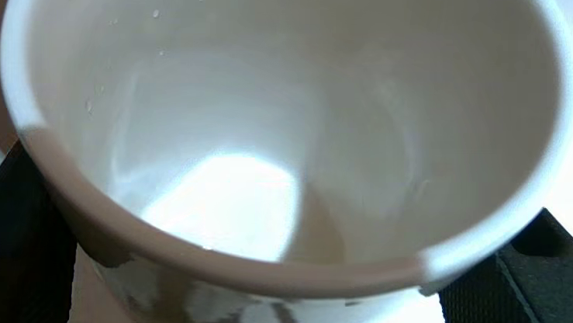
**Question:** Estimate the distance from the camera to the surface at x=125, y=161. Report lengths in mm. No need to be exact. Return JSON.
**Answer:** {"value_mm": 130}

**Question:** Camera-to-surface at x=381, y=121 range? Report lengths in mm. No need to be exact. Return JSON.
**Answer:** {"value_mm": 130}

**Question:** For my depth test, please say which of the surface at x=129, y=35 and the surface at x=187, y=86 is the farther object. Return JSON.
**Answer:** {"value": "surface at x=187, y=86"}

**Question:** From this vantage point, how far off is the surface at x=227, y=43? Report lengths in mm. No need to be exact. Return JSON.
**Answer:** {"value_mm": 127}

